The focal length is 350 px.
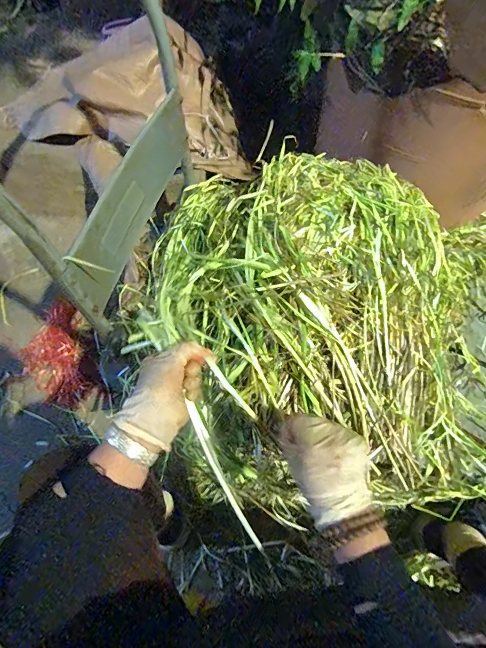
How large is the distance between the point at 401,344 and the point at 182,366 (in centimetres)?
37.1

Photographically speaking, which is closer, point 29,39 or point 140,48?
point 140,48

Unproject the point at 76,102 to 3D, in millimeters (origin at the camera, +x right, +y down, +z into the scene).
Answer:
(-476, -635, 1016)

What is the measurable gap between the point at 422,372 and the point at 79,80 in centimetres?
115.8

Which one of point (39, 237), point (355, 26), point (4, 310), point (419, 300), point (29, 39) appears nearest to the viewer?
point (39, 237)

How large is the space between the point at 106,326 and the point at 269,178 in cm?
42.6

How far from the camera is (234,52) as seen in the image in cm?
105.6

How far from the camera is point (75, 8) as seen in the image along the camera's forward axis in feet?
4.023

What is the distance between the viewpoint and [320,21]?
2.843 feet

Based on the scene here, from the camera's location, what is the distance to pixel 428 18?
67.2cm

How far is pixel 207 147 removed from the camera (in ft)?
3.366

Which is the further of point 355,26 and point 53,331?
point 53,331

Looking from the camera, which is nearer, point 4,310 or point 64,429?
point 64,429

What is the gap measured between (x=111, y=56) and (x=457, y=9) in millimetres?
843

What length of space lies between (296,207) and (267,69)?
66.4 centimetres

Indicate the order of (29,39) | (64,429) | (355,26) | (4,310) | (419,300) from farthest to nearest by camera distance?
(29,39) > (4,310) > (64,429) > (355,26) > (419,300)

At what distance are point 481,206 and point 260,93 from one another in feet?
2.483

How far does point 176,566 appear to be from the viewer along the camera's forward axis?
77.8 centimetres

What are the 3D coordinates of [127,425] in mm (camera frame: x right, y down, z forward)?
(-125, 110, 385)

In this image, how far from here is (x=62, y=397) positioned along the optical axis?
3.034 ft

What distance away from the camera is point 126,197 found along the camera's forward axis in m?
0.647

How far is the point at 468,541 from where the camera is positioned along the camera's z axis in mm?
671

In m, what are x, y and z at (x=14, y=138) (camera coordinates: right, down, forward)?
(-0.661, -0.538, 1.029)
